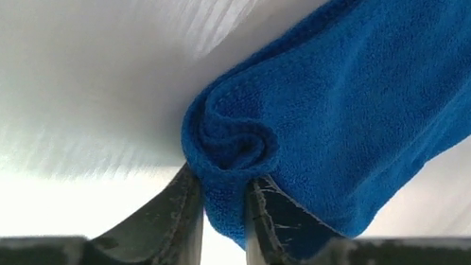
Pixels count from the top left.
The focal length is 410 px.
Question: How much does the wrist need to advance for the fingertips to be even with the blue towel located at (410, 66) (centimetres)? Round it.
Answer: around 4 cm

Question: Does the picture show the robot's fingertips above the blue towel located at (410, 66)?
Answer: no

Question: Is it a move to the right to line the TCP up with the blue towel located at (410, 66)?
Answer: yes

